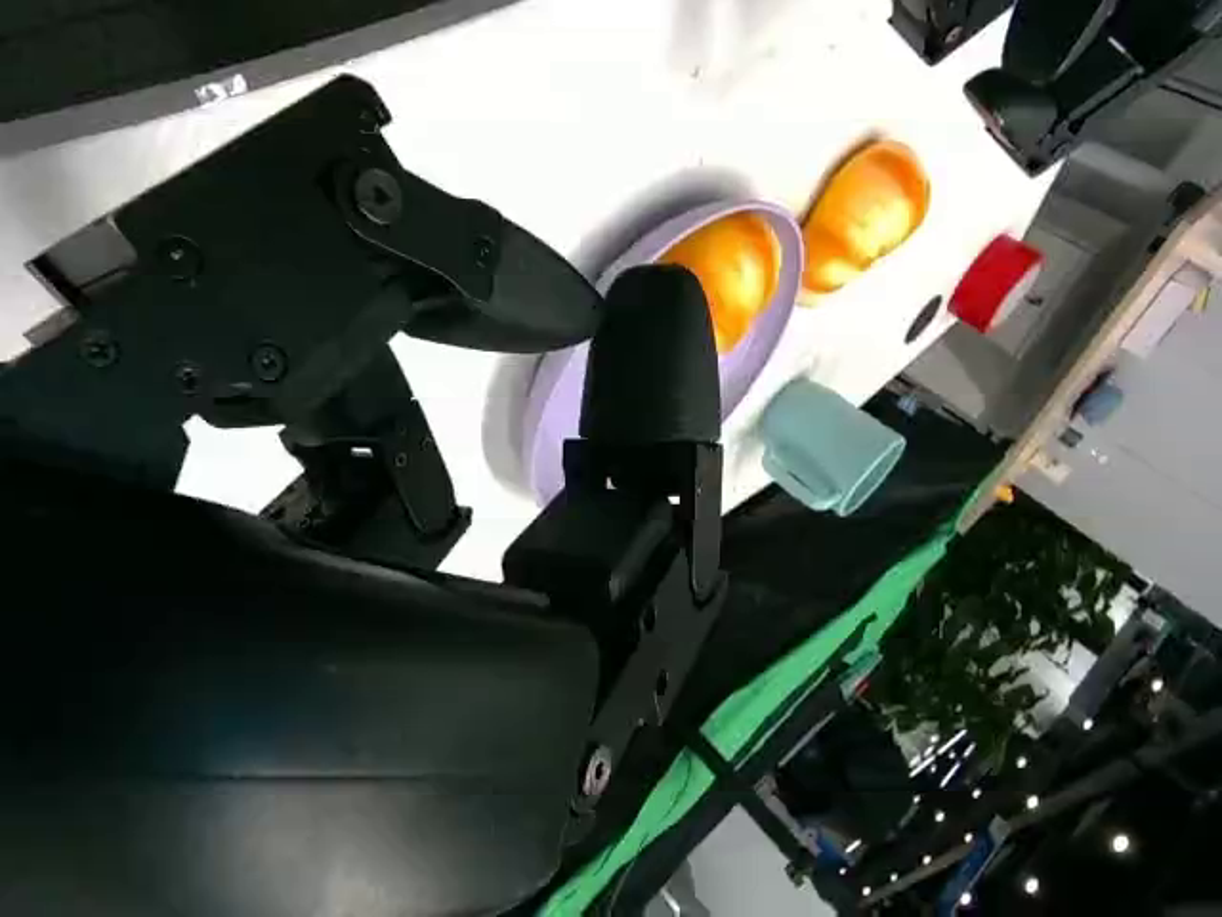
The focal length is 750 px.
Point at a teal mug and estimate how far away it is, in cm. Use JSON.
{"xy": [829, 453], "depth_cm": 56.8}
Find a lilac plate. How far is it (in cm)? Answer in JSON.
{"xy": [554, 402], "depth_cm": 34.8}
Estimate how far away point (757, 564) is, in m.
1.043
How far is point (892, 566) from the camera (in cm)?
107.9
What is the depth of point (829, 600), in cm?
103.0
